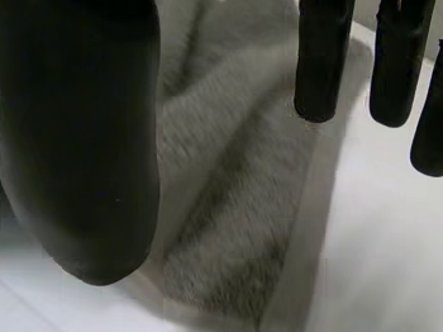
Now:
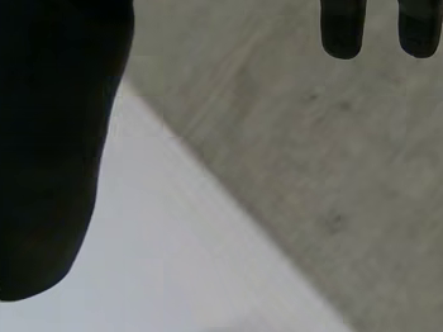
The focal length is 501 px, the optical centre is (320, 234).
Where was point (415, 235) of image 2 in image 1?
out of view
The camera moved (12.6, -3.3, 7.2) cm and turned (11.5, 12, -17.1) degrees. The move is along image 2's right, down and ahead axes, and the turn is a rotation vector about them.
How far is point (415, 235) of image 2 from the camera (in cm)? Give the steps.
In image 1: out of view, so can't triangulate
Depth by eye ≈ 51.6 cm
